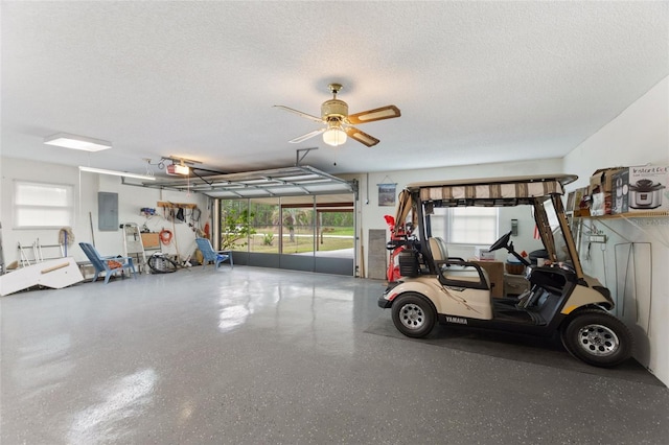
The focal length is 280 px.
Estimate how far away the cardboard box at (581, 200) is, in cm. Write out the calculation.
Edges: (581, 187), (581, 216)
Actual size ≈ 35.9 cm
Apparent size = 216 - 187 = 29 px
Depth = focal length × actual size / apparent size = 280 × 35.9 / 29 = 346.6 cm
